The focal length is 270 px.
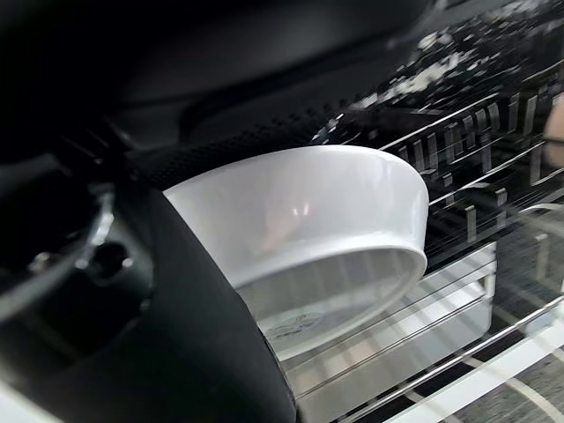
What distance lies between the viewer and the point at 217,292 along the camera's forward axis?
6.4 cm

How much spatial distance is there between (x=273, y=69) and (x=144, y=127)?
2.8cm

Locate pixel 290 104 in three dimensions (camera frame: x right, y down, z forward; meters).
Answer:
(0.002, -0.028, 0.063)

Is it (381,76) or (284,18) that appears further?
(381,76)

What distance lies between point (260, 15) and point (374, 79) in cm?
3.7

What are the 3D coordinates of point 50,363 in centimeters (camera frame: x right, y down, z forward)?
(-3.7, 2.3, 4.2)

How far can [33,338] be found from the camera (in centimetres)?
4.0

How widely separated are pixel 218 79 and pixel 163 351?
0.175ft

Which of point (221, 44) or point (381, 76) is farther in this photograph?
point (381, 76)

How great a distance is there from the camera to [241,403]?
0.064 meters

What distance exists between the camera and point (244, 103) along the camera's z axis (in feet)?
0.182

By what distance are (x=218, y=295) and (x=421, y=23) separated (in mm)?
76

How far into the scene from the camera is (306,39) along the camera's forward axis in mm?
50

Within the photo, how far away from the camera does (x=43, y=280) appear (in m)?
0.041

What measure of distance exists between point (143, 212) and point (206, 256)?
0.018m

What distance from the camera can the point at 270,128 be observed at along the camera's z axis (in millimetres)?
79

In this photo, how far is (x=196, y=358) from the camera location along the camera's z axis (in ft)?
0.185

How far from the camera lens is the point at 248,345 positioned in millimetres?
69

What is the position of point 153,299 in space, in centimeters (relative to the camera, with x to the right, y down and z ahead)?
(-2.4, 1.5, 5.0)

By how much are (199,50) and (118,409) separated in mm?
68

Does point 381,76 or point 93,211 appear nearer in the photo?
point 93,211
